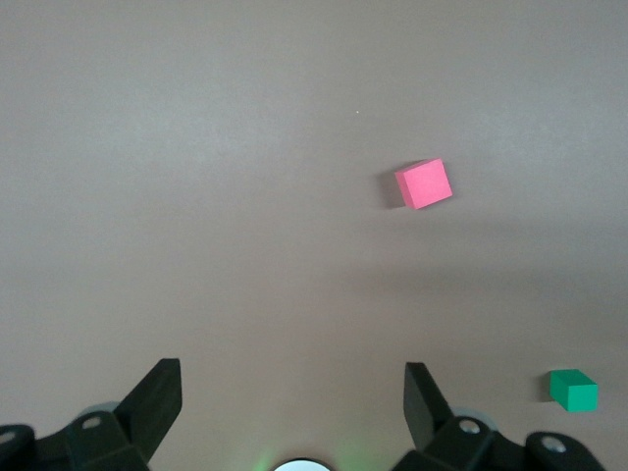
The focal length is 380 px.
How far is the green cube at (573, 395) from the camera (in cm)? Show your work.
Physical size ~ 7.2 cm
Edge pixels: (573, 369), (573, 411)
Apparent size = 411 - 369 = 42 px
Distance = focal length * physical size / apparent size = 380 * 7.2 / 42 = 65.1 cm
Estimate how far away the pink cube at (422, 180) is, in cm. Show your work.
Physical size ~ 6.4 cm
Edge pixels: (417, 163), (430, 204)
Apparent size = sqrt((430 - 417)**2 + (204 - 163)**2) = 43 px
Distance = focal length * physical size / apparent size = 380 * 6.4 / 43 = 56.6 cm
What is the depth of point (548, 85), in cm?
59.6
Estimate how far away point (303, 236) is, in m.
0.638
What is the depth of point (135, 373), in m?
0.683
